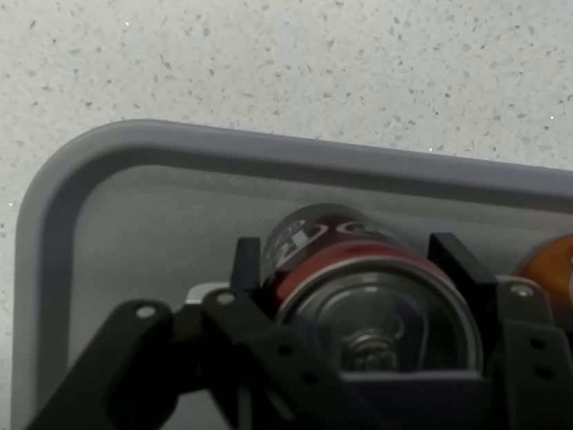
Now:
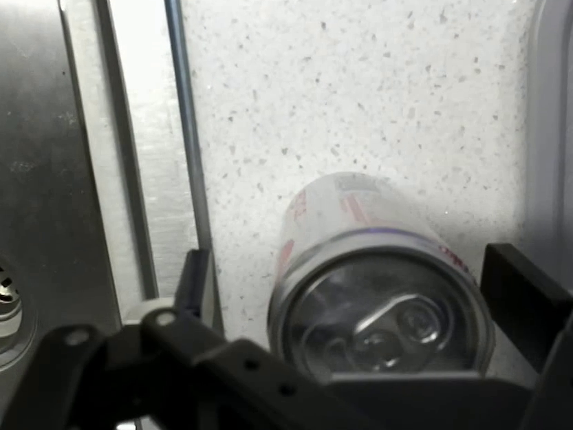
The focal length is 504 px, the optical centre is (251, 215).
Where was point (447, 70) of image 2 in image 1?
out of view
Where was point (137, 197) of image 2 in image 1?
out of view
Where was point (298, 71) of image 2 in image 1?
out of view
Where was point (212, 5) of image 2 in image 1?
out of view
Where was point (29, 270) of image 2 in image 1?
out of view
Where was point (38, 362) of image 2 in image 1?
on the gripper
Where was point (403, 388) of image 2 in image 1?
on the gripper
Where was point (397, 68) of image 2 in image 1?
out of view
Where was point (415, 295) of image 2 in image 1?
moved
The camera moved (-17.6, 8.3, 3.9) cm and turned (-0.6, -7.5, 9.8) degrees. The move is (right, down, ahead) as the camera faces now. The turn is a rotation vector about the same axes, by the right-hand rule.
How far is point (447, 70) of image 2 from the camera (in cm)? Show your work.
Same point in image 1: out of view, so can't triangulate
Depth ≈ 21.2 cm
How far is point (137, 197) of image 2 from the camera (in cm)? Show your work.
Same point in image 1: out of view, so can't triangulate
Depth ≈ 22.5 cm
